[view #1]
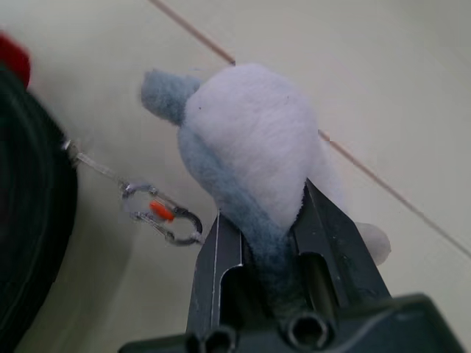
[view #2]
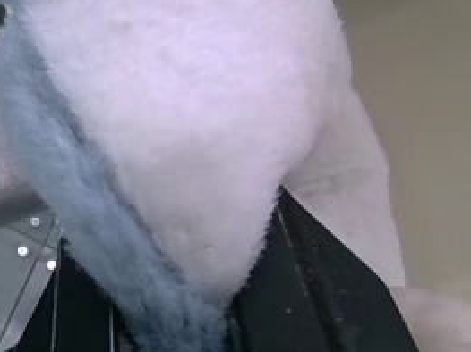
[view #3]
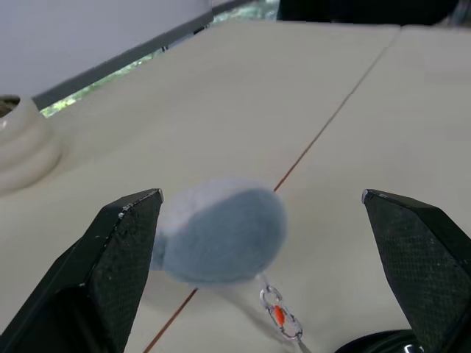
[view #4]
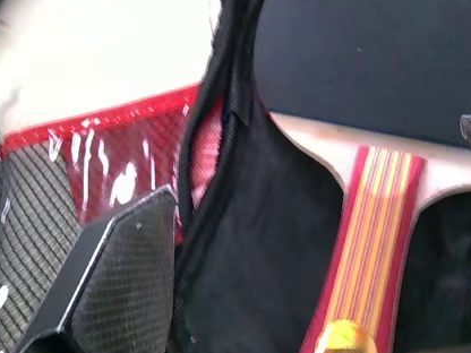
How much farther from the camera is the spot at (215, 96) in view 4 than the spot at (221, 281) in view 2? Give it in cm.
14.1
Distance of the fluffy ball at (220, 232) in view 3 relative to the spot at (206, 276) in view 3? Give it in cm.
3.1
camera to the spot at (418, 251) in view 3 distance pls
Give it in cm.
7.1
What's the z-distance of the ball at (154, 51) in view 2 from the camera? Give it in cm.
6.4
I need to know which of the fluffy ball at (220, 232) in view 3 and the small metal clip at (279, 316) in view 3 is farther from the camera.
fluffy ball
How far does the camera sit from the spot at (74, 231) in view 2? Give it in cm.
6.6
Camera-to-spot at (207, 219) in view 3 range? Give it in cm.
21.3
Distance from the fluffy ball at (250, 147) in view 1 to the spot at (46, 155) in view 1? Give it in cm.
8.2
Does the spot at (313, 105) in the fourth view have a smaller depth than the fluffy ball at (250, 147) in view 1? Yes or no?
No.
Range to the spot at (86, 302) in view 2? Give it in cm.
6.8
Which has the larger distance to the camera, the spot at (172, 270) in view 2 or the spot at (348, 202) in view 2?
spot at (348, 202) in view 2
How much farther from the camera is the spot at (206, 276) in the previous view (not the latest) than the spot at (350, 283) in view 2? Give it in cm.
12.1
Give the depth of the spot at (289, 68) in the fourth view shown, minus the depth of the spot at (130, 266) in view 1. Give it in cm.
8.4
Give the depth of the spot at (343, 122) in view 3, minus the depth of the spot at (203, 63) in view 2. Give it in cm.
24.0
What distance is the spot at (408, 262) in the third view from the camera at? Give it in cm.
7.5
